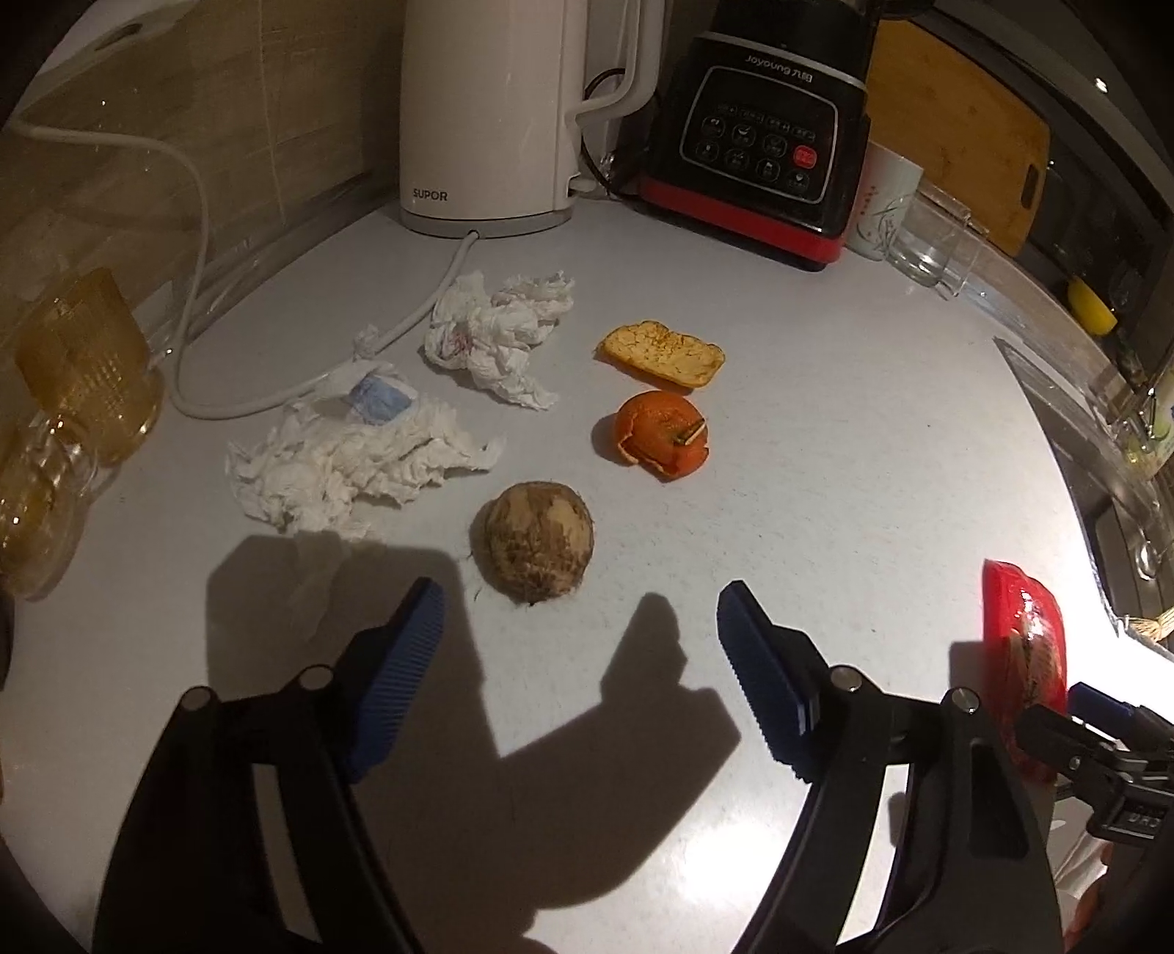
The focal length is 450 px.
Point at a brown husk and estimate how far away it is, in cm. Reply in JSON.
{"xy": [540, 547], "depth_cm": 12.3}
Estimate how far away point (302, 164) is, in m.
0.244
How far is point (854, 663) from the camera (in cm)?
13.2
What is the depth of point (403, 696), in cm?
8.3
